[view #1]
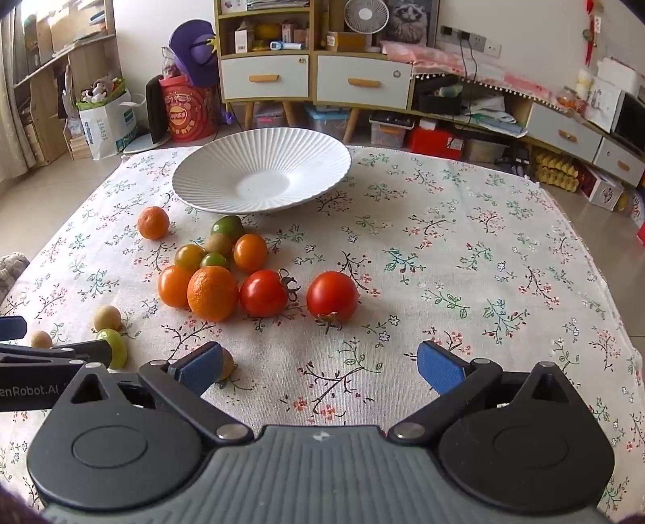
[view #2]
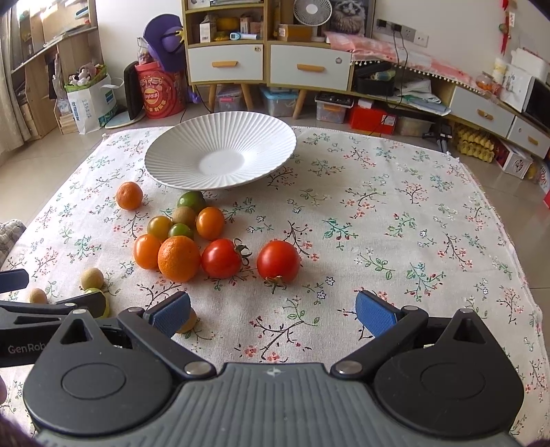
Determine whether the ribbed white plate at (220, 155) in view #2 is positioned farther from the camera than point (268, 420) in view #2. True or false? True.
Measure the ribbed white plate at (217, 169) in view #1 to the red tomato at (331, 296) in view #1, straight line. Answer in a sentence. The segment joining the ribbed white plate at (217, 169) in view #1 and the red tomato at (331, 296) in view #1 has a length of 24.2 centimetres.
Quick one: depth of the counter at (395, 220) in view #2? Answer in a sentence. The camera sees the counter at (395, 220) in view #2 at a depth of 28.4 centimetres.
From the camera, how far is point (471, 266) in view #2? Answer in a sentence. The estimated depth of point (471, 266) in view #2 from the camera is 23.7 centimetres.
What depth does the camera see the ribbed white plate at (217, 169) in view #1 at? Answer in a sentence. The camera sees the ribbed white plate at (217, 169) in view #1 at a depth of 34.7 centimetres.
